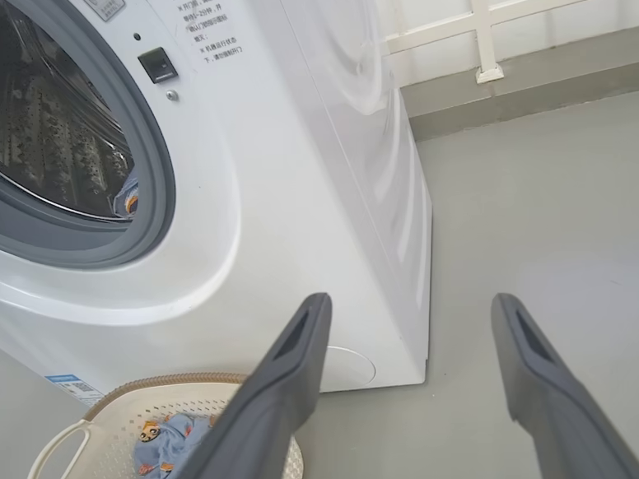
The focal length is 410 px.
Looking at this photo, would you say the spot at 44,388 is nearer to the camera than the spot at 419,216?
A: Yes
B: No
B

need distance the spot at 446,107 to the spot at 102,337
A: 80.3cm
B: 14.6cm
C: 25.8cm
D: 45.5cm
A

hey which is further back, the spot at 10,344 or the spot at 332,435
A: the spot at 332,435
B: the spot at 10,344
B

What's the camera's distance to the spot at 510,63?
A: 98.3cm
B: 58.8cm
A

Quick check: how far is the spot at 10,344 from the spot at 332,435?
A: 67.5cm
B: 43.8cm
B

Would you say the spot at 102,337 sits under 35cm away from the camera?
A: Yes
B: No
B

How far away does the spot at 446,107 sit from the point where this was shot?
A: 92.4cm
B: 142.0cm
A

For the log: distance between the spot at 44,388 and the spot at 510,63?
A: 125.8cm
B: 231.5cm
C: 68.4cm
D: 426.0cm
A

